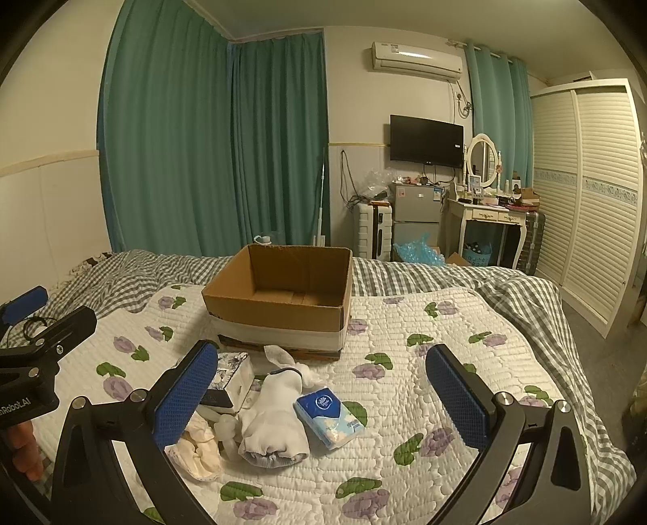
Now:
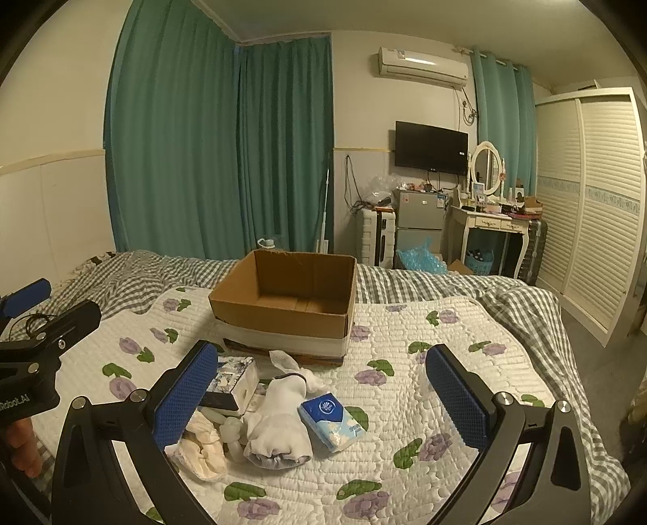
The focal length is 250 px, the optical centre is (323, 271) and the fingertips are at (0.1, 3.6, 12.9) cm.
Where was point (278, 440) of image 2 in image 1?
[273, 438]
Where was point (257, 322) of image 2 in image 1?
[251, 317]
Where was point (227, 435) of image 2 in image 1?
[222, 433]
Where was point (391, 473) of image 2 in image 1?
[391, 470]
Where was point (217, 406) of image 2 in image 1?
[211, 404]
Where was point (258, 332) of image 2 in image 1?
[253, 327]
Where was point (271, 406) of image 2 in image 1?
[266, 402]
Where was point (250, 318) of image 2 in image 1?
[244, 312]
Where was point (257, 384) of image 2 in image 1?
[253, 380]
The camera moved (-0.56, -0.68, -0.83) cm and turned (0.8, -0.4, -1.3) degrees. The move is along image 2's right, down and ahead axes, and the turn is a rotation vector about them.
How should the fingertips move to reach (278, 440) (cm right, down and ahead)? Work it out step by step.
Match in image 1: (273, 438)
Lens distortion: too large to triangulate
Depth: about 20.3 cm
Right of the camera: about -4.4 cm
Down from the camera: about 16.8 cm
Offset = (right, down, depth) - fingertips = (-4.4, 16.8, 20.3) - (0.1, 3.6, 12.9) = (-4.5, 13.2, 7.4) cm
Between the fingers? no
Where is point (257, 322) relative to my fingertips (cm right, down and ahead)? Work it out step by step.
Match in image 1: (251, 317)
Lens distortion: small
Without the rotation = (251, 317) rotated by (-0.8, 0.4, 1.3) degrees = (252, 319)
Parallax in x = 252 - 257 = -5 px, too small to triangulate
Depth: about 35.6 cm
Right of the camera: about -9.7 cm
Down from the camera: about 7.6 cm
Offset = (right, down, depth) - fingertips = (-9.7, 7.6, 35.6) - (0.1, 3.6, 12.9) = (-9.8, 4.0, 22.7) cm
Between the fingers? no
